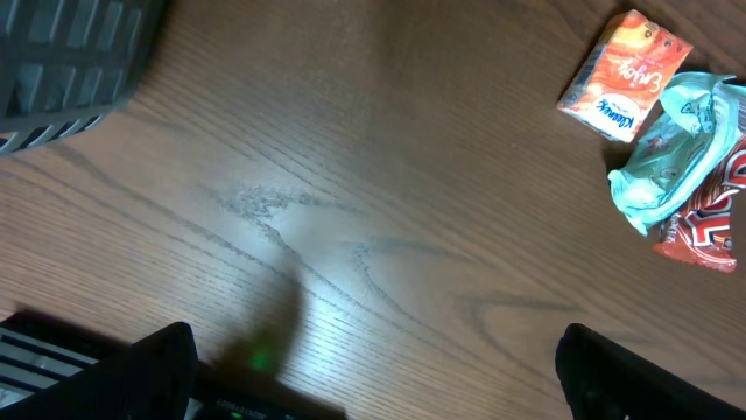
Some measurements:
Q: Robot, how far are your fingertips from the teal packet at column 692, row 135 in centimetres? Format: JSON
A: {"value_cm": 29.7}
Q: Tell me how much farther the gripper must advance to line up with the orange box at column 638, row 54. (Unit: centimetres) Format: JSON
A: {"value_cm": 20.2}
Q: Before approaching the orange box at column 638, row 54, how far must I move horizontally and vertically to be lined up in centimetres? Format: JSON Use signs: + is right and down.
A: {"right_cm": 17.7, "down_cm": -5.5}
